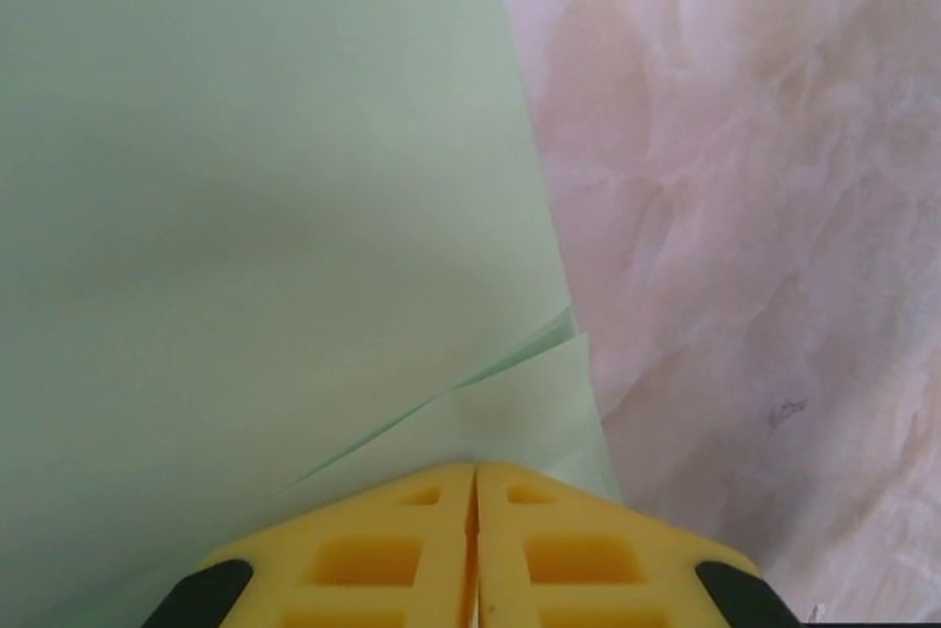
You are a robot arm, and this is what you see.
how much to move the arm left or right and up or down so it lines up with the paper near [242, 220]
(Unit: m) Answer in JSON. Count left and up as positive. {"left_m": 0.02, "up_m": 0.04}
depth of the paper near [242, 220]
(Unit: m) Answer in JSON. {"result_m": 0.07}
